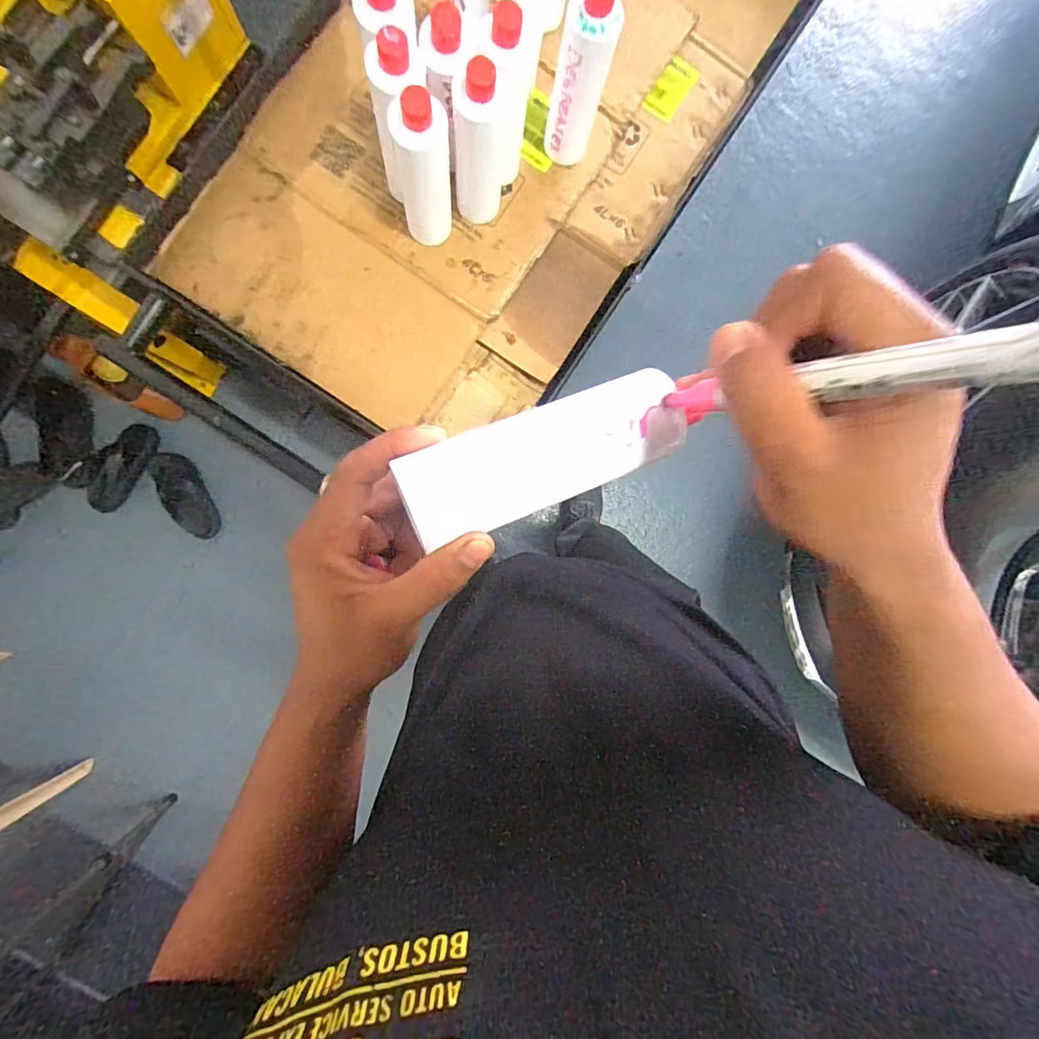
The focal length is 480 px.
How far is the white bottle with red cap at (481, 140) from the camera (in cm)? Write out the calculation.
Edge pixels: (476, 54), (482, 225)
Physical span ≈ 17.0 cm
Apparent span = √((482 − 476)² + (225 − 54)²) = 171 px
Distance from the camera = focal length × physical span ÷ apparent span = 480 × 17.0 ÷ 171 = 47.7 cm
